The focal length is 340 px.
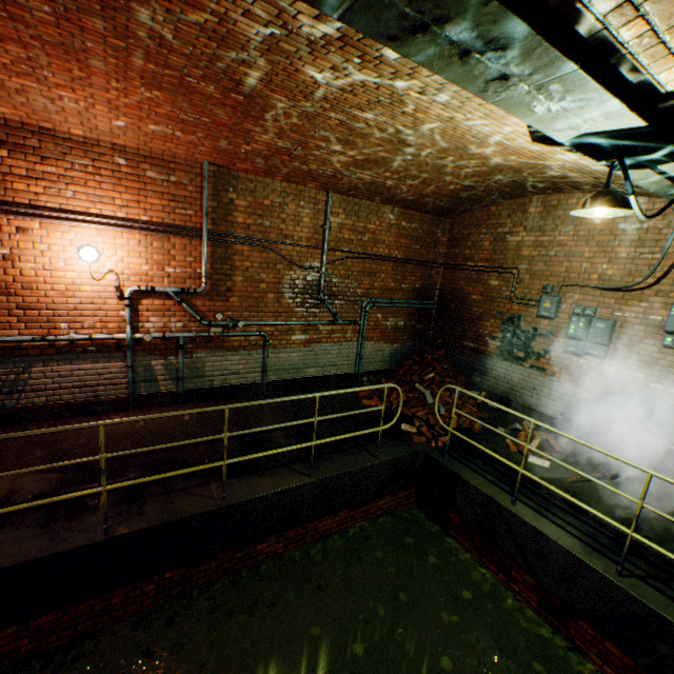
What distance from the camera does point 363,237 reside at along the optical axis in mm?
7168

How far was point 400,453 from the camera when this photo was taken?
589 centimetres

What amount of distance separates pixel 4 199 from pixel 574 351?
873 cm

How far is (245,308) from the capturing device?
620 centimetres

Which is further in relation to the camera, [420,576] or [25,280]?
[420,576]

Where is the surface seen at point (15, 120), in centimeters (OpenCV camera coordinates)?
(-397, -267, 416)

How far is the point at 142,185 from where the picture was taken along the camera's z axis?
4.98m

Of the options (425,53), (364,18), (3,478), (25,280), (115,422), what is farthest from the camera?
(25,280)

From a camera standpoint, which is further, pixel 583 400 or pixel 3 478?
pixel 583 400

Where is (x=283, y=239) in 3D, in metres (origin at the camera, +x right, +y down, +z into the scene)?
(-0.99, -1.81, 6.27)

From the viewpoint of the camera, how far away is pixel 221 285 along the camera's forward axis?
19.3ft

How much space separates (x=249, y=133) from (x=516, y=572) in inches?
279

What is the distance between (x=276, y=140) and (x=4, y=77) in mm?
2854

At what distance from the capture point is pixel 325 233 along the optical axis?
260 inches

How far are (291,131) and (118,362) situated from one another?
4319mm

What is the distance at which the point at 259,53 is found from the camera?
2752 millimetres

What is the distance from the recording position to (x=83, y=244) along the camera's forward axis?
4777 mm

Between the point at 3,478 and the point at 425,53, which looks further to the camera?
the point at 3,478

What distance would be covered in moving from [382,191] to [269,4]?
4.79 meters

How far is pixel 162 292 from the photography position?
5367 mm

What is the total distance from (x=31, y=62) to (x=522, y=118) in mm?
4526

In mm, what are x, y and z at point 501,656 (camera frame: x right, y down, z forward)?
(2432, 4716, 4973)

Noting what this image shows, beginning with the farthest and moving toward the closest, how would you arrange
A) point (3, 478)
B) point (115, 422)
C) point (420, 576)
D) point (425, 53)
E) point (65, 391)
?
point (420, 576)
point (65, 391)
point (3, 478)
point (115, 422)
point (425, 53)
